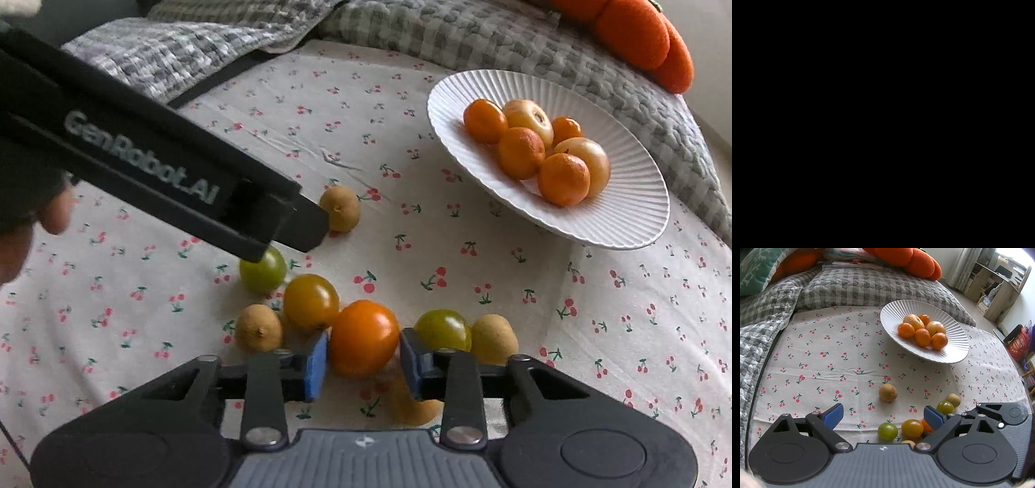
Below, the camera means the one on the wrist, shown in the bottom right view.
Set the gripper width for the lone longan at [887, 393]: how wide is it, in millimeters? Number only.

30

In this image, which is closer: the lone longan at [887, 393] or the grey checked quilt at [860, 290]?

lone longan

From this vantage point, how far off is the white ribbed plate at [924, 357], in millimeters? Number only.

221

